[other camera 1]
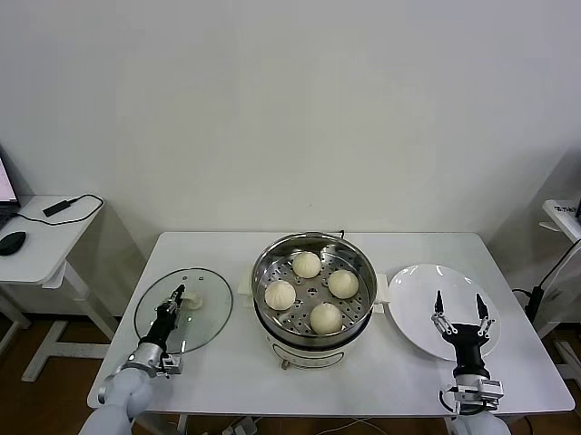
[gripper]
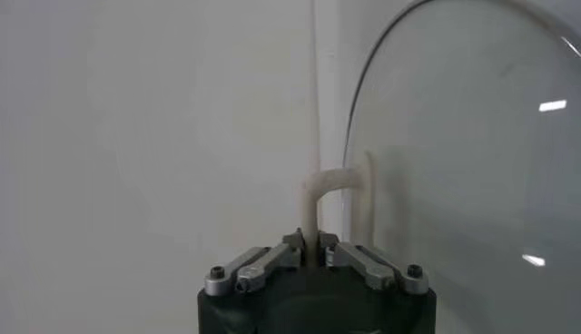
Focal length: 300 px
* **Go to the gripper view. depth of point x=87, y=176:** 18.2 inches.
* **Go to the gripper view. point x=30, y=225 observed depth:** 18.2 inches.
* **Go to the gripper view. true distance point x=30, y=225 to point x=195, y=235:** 10.0 inches.
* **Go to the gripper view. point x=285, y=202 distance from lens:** 20.1 inches.
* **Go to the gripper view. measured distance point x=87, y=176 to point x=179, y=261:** 7.8 inches.
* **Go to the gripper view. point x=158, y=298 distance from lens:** 19.1 inches.
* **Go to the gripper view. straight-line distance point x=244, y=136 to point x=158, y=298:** 11.8 inches.
